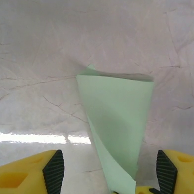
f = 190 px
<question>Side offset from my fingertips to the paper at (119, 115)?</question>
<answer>0.4 inches to the right</answer>
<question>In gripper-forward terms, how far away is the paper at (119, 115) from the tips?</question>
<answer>3.7 inches</answer>
